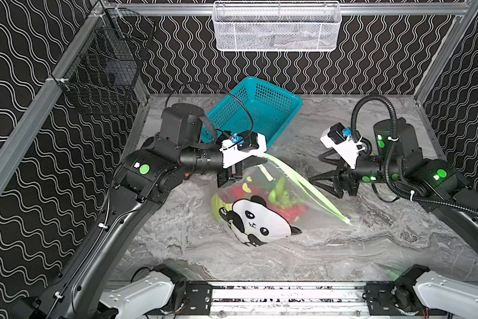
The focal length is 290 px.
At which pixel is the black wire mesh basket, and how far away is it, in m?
(99, 76), 0.955 m
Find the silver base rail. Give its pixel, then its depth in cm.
(203, 301), 75.5 cm
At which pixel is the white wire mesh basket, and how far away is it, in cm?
(277, 26), 104.3 cm
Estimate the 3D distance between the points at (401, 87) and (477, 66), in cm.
33.3
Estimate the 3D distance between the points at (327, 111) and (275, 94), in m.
0.226
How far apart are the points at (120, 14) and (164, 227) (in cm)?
69.6
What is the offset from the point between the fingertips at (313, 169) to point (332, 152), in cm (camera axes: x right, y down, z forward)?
4.2, -3.9, -0.6
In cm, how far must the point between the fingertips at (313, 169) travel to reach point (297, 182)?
7.1
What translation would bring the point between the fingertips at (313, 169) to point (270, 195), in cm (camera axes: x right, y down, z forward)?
-10.1, 5.7, -1.6
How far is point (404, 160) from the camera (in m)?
0.516
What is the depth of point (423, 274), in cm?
66.1
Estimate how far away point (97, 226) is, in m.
0.412
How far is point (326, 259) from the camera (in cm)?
83.2
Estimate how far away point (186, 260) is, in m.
0.829
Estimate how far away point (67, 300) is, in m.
0.375
